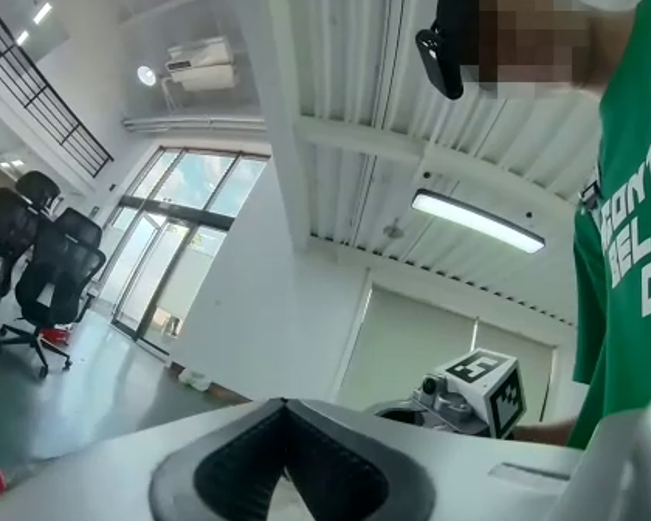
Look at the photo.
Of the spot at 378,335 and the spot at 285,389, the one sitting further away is the spot at 378,335.
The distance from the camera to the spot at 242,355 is 283 cm.
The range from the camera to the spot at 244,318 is 305 cm.
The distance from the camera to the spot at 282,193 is 243 cm.
